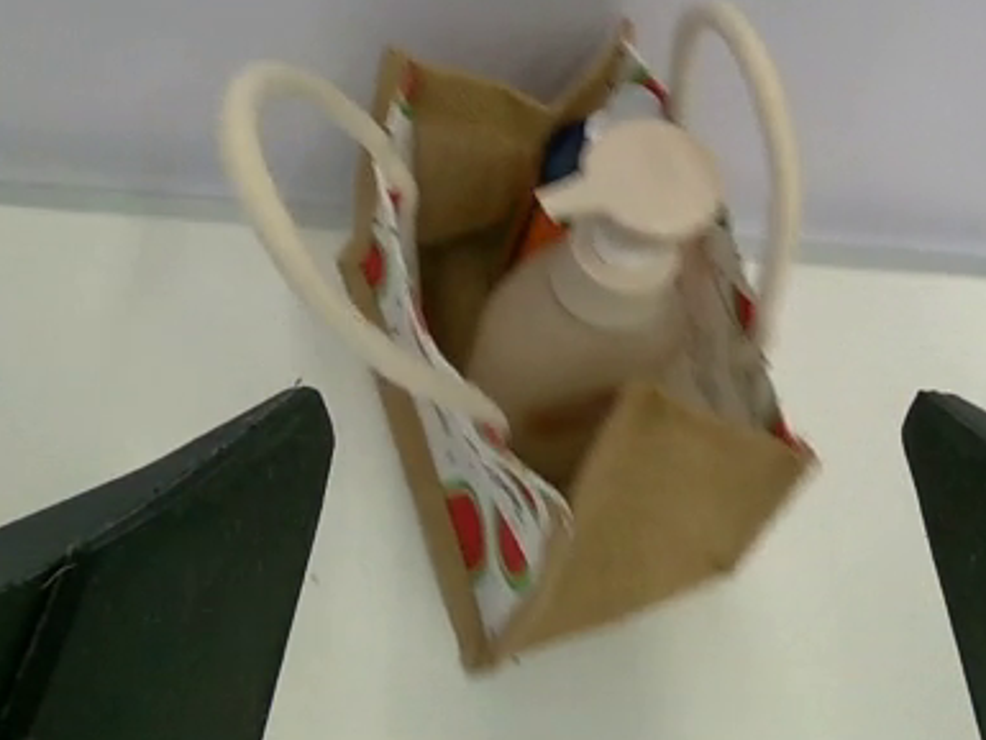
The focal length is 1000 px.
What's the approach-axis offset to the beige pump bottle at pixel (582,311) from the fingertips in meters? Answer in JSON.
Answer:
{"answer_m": 0.151}
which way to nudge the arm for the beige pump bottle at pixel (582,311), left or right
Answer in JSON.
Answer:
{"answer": "left"}
